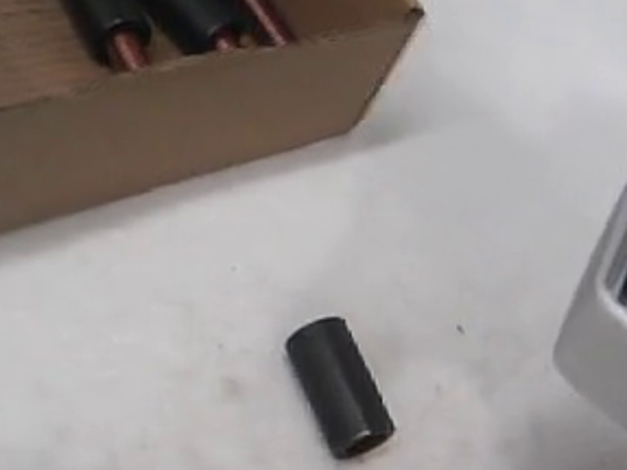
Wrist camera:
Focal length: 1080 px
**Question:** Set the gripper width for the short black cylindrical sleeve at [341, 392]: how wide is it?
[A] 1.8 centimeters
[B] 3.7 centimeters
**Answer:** A

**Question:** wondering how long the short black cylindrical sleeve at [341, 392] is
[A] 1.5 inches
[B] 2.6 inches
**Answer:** A

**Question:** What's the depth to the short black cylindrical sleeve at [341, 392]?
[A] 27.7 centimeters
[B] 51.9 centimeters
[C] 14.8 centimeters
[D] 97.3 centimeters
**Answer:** A

